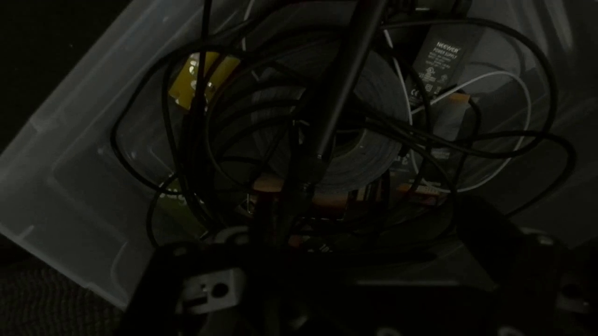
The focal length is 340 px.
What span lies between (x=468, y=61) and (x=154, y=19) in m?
0.294

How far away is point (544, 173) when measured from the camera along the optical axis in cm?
37.3

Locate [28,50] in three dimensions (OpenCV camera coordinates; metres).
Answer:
(-0.286, -0.125, 0.360)

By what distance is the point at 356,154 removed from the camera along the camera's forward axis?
341 millimetres

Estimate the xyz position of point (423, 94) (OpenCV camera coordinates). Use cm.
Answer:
(11.9, -7.3, 33.8)

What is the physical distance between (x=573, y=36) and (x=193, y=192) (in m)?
0.432

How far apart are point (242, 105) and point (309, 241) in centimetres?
21.4

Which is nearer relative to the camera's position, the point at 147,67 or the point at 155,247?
the point at 147,67

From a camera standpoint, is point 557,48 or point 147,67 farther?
point 557,48

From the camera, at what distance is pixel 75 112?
27.3 cm

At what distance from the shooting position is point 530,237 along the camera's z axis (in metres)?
0.118

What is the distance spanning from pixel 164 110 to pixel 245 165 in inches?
4.18

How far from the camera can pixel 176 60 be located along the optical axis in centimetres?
32.4

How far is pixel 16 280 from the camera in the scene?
0.439 metres

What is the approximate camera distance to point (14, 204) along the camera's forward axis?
308 mm

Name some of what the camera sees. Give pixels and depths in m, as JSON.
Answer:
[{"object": "roll", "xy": [373, 161], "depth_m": 0.340}, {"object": "box", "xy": [89, 195], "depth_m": 0.373}]

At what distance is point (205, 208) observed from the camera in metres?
0.427

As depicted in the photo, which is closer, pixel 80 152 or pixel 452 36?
pixel 452 36
